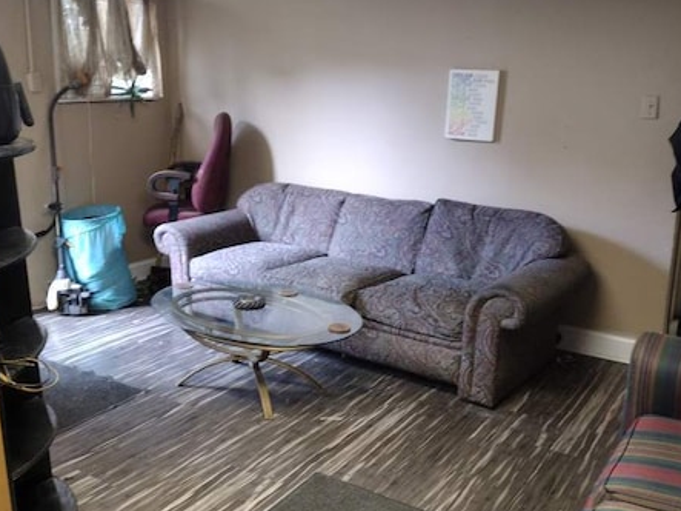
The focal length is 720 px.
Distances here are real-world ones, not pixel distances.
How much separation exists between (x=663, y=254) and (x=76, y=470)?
3028mm

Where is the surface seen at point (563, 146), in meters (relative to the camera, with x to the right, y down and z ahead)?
(1.23, -0.60, 3.97)

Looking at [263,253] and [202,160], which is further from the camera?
[202,160]

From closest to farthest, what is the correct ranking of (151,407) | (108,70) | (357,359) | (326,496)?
1. (326,496)
2. (151,407)
3. (357,359)
4. (108,70)

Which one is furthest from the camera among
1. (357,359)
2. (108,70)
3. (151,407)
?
(108,70)

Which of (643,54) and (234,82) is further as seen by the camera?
(234,82)

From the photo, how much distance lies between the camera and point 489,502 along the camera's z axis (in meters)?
2.69

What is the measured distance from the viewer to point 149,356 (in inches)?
155

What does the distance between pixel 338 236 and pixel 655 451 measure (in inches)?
105

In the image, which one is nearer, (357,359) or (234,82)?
(357,359)

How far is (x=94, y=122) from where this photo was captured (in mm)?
4828

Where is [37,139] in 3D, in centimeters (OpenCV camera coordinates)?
(-191, -73, 448)

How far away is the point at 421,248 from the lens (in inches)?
166

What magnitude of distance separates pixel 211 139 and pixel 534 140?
240 cm

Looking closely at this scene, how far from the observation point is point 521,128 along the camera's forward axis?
4.07 m

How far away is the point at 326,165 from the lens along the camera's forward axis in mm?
4862

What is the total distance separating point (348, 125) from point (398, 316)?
1583mm

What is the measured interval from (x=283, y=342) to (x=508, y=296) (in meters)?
1.04

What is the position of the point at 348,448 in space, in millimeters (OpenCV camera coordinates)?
(32, 818, 3049)

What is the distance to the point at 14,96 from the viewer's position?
6.92 feet

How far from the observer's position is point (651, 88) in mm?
3685

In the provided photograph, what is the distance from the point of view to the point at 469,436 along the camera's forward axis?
3180 mm

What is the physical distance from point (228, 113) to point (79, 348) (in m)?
2.05
